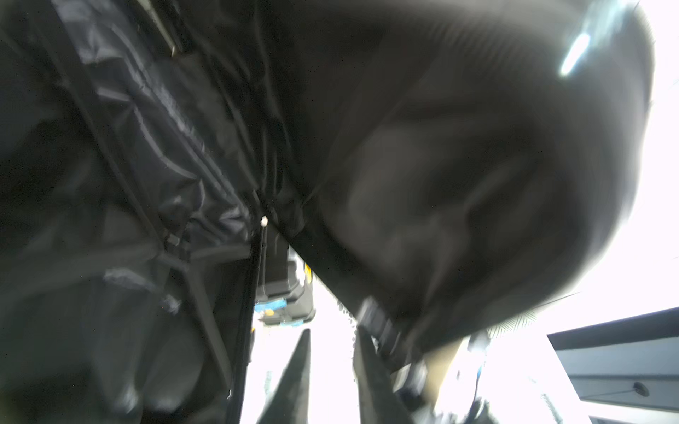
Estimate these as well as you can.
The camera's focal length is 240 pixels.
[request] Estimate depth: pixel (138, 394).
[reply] 11.2 in.
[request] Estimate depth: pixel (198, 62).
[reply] 10.8 in.
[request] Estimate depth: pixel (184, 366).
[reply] 13.1 in.
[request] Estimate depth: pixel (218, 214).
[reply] 15.0 in.
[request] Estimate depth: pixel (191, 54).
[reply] 10.5 in.
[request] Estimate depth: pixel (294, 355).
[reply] 3.1 in.
